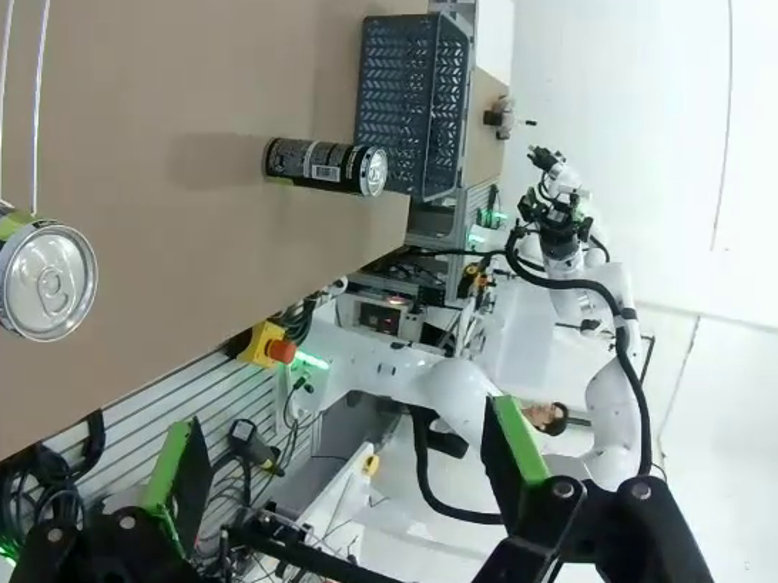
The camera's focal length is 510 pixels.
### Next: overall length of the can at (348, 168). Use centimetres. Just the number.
15.0

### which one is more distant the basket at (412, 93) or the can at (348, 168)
basket

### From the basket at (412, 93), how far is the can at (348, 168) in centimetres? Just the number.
26.7

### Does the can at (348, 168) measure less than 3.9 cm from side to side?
No

